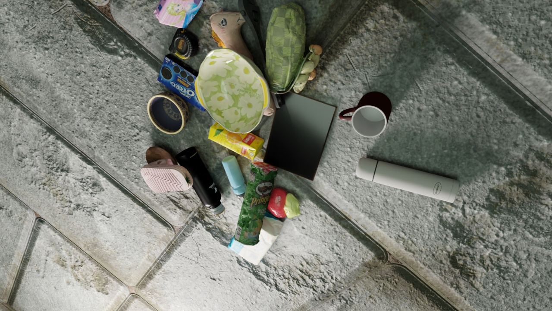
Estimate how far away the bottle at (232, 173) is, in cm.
111.0
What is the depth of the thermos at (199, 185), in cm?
115.5
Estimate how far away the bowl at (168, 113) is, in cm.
106.0
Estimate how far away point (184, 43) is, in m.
0.944
